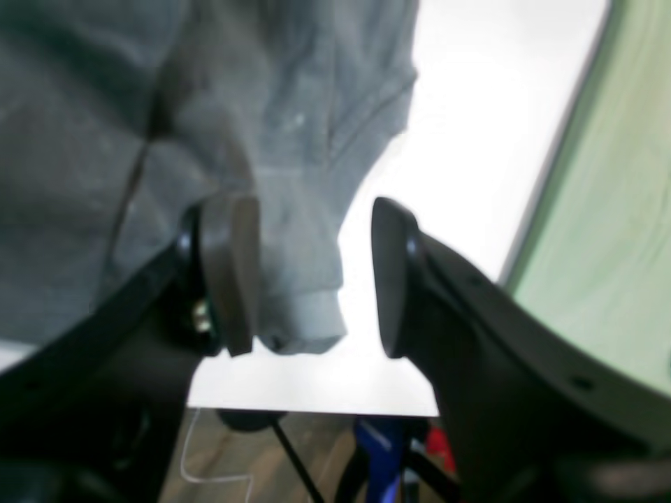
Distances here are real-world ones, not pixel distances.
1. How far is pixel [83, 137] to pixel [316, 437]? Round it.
Pixel [83, 137] and pixel [316, 437] are 45 in apart.
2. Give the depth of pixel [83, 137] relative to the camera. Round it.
By my estimate, pixel [83, 137] is 5 in from the camera.
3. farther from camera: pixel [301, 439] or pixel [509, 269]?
Of pixel [301, 439] and pixel [509, 269], the one farther from the camera is pixel [301, 439].
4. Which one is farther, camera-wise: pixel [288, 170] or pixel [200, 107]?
Out of pixel [288, 170] and pixel [200, 107], the one further from the camera is pixel [288, 170].
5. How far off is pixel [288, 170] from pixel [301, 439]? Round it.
Measured in 3D, the distance from pixel [301, 439] to pixel [288, 170] is 43 in.
